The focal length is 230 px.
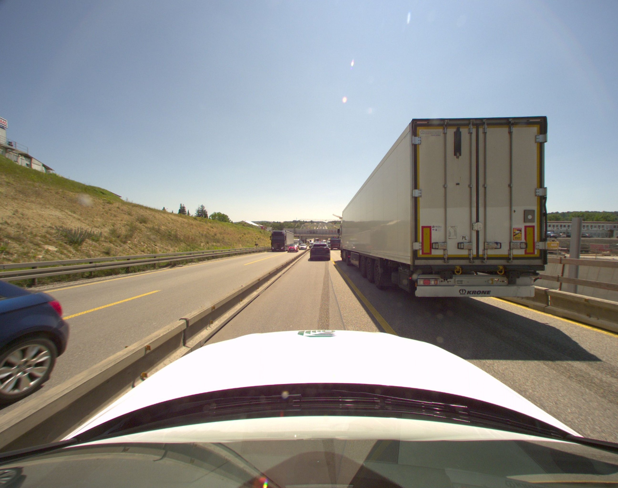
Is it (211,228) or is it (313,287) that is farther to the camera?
(211,228)

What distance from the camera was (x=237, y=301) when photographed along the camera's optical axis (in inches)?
206

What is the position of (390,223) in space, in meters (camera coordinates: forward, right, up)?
(5.99, 2.01, 0.49)

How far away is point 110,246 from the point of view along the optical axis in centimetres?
1594

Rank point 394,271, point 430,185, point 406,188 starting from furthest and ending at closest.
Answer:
point 394,271 > point 406,188 > point 430,185

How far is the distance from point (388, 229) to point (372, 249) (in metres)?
2.07

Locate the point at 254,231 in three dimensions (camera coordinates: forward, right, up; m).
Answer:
(73.63, -18.86, 3.66)

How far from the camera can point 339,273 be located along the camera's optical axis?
11601mm

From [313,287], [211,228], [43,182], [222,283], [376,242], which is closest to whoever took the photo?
[376,242]

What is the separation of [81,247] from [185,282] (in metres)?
10.8

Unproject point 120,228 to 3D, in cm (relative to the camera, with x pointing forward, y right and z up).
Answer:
(2000, -1667, 124)

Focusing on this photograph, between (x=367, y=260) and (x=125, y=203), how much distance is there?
2913 cm

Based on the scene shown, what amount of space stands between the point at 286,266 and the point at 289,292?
5.57 m

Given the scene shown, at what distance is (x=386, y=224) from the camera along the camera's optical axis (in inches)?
252

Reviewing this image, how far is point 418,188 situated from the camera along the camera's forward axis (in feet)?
14.1

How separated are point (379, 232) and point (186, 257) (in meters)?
15.4

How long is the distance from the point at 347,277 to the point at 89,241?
58.4 ft

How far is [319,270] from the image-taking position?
12816mm

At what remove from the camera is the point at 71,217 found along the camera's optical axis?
16873 millimetres

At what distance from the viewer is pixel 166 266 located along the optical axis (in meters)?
15.6

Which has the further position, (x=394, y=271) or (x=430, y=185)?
(x=394, y=271)

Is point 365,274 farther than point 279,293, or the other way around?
point 365,274

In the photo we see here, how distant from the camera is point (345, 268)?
13781 mm
